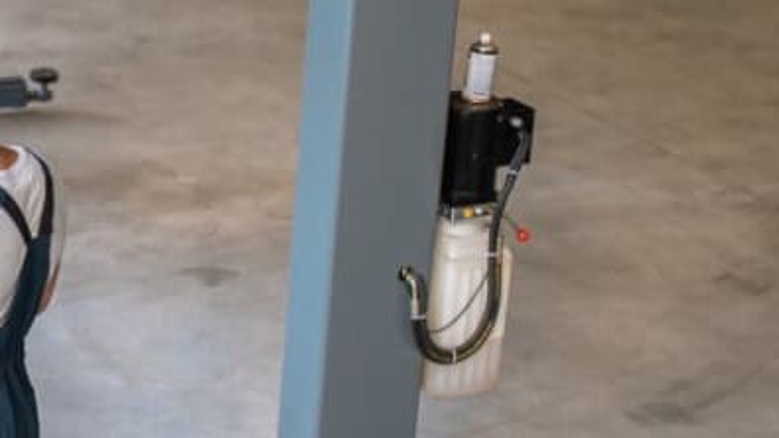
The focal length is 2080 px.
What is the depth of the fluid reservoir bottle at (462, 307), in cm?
379.9
